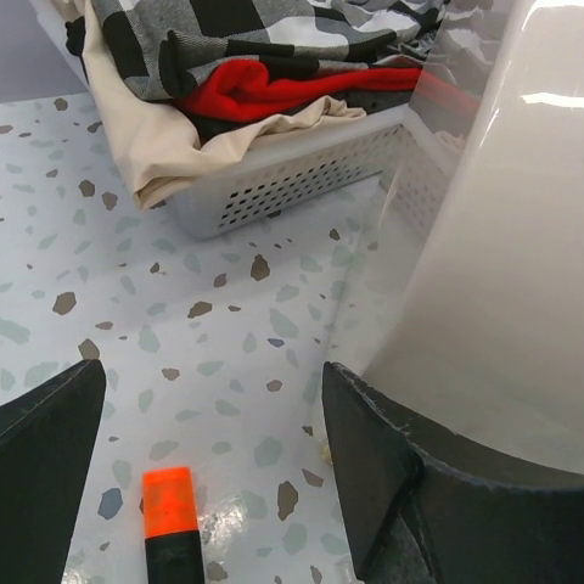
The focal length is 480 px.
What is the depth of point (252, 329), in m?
0.325
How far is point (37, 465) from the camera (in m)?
0.098
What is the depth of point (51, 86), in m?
0.455
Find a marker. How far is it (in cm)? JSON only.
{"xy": [173, 540], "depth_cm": 23.0}
